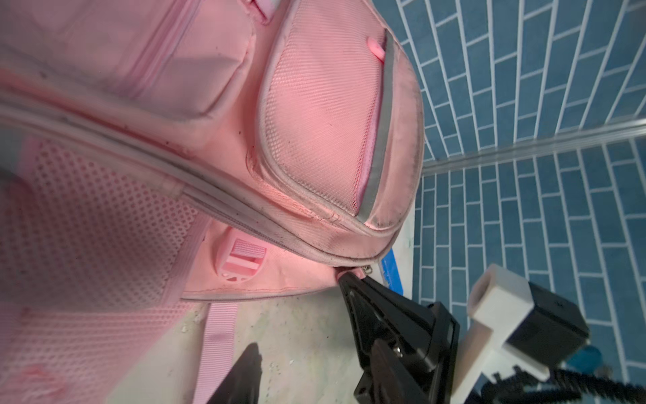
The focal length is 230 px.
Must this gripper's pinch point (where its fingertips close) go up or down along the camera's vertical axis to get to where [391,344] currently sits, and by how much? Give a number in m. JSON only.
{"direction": "down", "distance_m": 0.040}

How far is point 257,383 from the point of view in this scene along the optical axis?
88mm

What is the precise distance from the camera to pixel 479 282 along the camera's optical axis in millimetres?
150

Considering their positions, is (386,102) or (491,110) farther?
(491,110)

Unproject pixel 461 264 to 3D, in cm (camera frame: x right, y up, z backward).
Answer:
(42.9, -11.9, -65.8)

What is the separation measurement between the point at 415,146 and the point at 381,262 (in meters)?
0.28

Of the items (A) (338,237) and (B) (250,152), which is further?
(A) (338,237)

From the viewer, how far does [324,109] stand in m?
0.17

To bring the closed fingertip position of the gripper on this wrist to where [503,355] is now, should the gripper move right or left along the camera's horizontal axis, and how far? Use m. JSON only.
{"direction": "right", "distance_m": 0.104}

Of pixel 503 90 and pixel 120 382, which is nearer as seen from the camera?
pixel 120 382

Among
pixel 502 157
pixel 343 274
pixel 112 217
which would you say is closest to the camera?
pixel 112 217

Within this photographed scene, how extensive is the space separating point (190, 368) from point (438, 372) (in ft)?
0.62

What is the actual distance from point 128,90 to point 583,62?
727 millimetres

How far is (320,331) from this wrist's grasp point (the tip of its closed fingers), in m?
0.24

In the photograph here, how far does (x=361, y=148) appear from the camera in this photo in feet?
0.65

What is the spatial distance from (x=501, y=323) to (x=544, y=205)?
2.253 ft

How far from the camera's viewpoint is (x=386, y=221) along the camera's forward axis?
7.94 inches

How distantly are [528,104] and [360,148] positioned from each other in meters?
0.61

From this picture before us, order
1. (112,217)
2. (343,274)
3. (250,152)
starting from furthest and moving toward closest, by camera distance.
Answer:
(343,274) > (250,152) > (112,217)

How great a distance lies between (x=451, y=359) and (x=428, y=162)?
0.73 meters

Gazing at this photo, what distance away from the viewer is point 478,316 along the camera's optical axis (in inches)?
5.19

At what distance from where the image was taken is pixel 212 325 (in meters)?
0.20

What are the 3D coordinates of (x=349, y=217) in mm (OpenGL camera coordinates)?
(27, 2, -175)

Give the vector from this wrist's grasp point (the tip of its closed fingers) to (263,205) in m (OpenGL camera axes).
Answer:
(-0.029, 0.059, -0.039)

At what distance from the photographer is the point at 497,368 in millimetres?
130

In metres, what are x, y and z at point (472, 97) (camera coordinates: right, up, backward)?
(0.377, 0.275, -0.540)

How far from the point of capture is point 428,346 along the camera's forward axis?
16.2 centimetres
